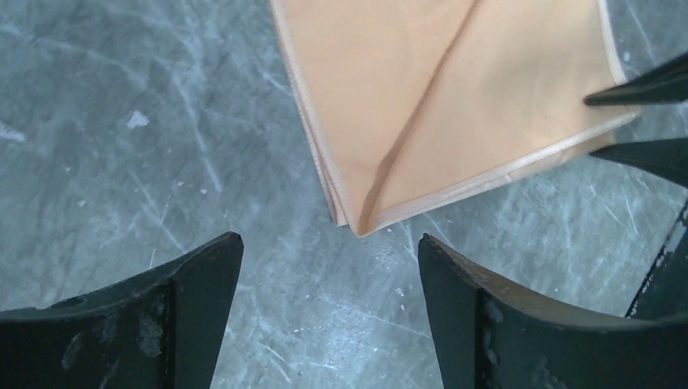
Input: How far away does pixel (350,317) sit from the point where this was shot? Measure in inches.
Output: Estimated at 10.5 inches.
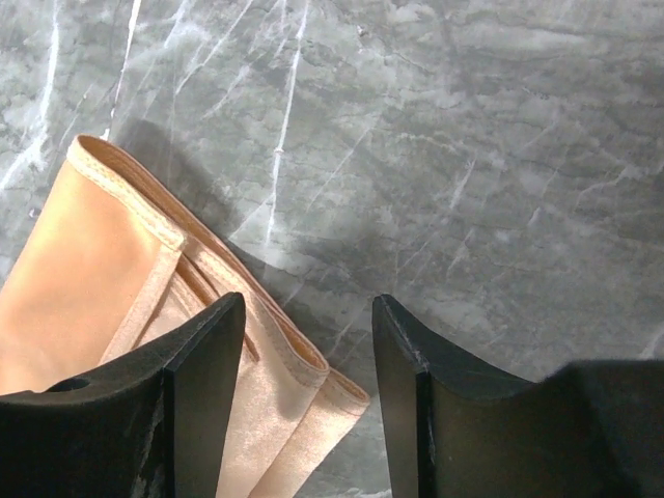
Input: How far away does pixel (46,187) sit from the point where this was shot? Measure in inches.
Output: Estimated at 7.6 inches.
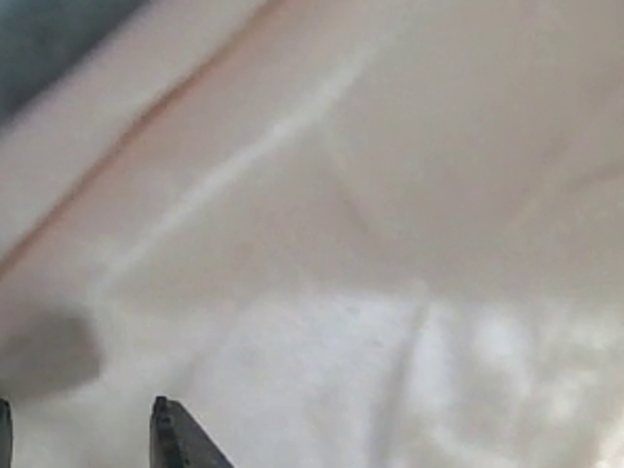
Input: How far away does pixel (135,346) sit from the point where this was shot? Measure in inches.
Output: Estimated at 6.7 inches.
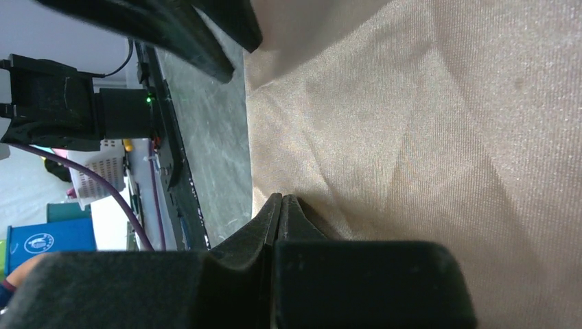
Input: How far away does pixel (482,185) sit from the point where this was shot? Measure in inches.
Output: Estimated at 3.1 inches.
